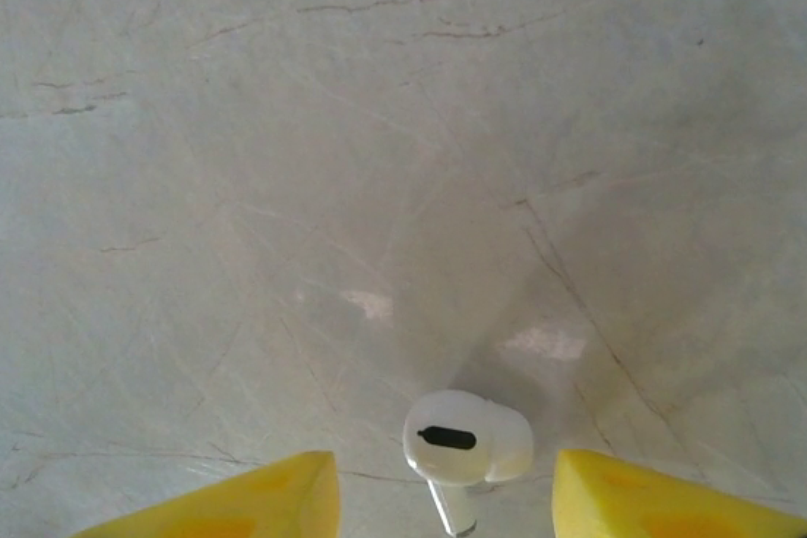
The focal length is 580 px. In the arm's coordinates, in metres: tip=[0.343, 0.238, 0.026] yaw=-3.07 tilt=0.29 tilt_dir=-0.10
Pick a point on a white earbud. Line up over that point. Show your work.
White earbud: at (467, 443)
Going straight down, the gripper lands at: (445, 477)
Offset right in the image ~ 0.003 m
Offset up in the image ~ 0.007 m
Image right, in the arm's axes = (cos(yaw), sin(yaw)) = (cos(-3.07), sin(-3.07)) = (-0.997, -0.072)
Image up, in the arm's axes = (-sin(yaw), cos(yaw)) = (0.072, -0.997)
Move = offset right * image right + offset up * image up = 0.003 * (-0.997, -0.072) + 0.007 * (0.072, -0.997) = (-0.002, -0.007) m
Goal = tip + move = (0.343, 0.238) + (-0.002, -0.007) = (0.341, 0.231) m
Distance to move = sqrt((-0.002)**2 + (-0.007)**2) = 0.007 m
Lined up already (within 0.02 m)? 0.007 < 0.02, so yes
